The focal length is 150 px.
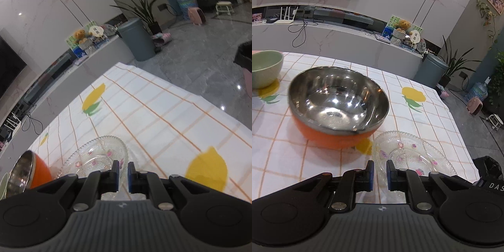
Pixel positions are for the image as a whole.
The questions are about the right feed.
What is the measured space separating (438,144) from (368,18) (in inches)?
58.58

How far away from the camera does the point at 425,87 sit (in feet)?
1.534

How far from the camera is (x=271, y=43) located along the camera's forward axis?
0.942 metres

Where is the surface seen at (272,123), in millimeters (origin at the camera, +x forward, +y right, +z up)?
(172, -155, 4)

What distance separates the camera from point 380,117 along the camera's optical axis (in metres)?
0.164

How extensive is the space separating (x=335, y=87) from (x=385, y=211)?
7.07 inches

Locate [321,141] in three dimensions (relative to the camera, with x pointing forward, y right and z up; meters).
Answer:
(0.143, -0.059, -0.016)

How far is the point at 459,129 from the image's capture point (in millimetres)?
1203

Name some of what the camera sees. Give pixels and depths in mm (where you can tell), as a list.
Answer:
- pale green bowl (265, 67)
- marble counter (323, 38): 1066 mm

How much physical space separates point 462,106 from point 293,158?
1.964m

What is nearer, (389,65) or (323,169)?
(323,169)

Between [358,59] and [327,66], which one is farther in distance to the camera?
[358,59]

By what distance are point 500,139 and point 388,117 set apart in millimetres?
2262

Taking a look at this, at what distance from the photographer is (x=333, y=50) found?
1.171 metres

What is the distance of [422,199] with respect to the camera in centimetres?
6.2

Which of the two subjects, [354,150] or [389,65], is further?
[389,65]

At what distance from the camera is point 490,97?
1796mm

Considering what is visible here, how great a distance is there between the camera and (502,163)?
3.789 feet
